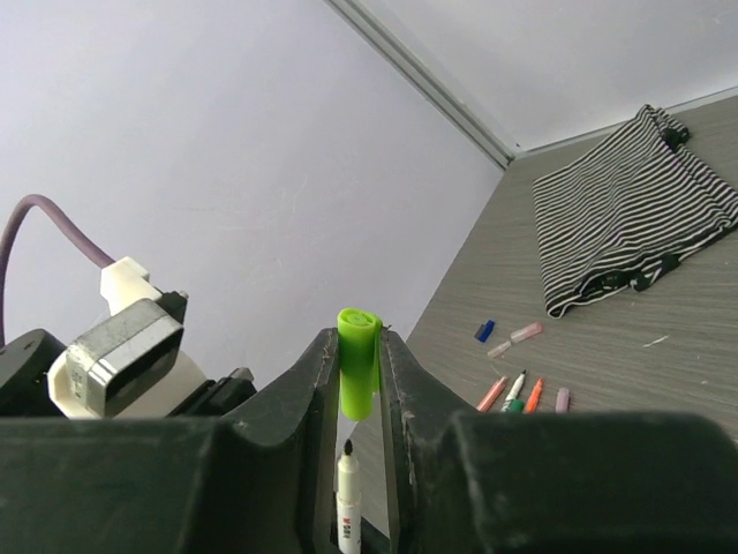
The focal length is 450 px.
For point (x=623, y=380) and point (x=663, y=144), whose distance to the camera is larger?
Answer:
point (x=663, y=144)
Checking: how far is point (x=156, y=109) from my camera right now, in centimetres? Just the number.
Answer:
69.4
Which of point (x=241, y=252) and point (x=263, y=409) is at the greater distance from the camera?
Answer:
point (x=241, y=252)
Please report the distance between the lens and point (x=194, y=133). Use centimetres. Just the number.
Answer:
71.6
